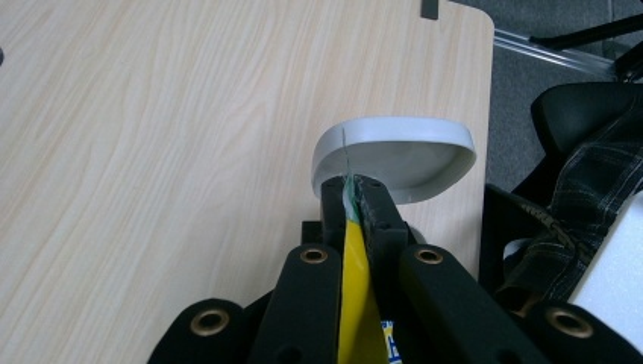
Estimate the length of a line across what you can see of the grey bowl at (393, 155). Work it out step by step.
Physical size ≈ 7.2 cm
Edges: (313, 160), (473, 160)
Size in the image = 473 - 313 = 160 px
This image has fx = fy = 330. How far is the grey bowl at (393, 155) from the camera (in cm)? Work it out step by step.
Depth = focal length * physical size / size in the image = 330 * 7.2 / 160 = 14.8 cm
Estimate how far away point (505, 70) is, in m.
1.242
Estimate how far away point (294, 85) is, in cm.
34.6
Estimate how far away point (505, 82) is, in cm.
122.3
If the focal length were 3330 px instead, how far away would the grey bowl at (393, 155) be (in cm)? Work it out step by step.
Depth = focal length * physical size / size in the image = 3330 * 7.2 / 160 = 149.8 cm
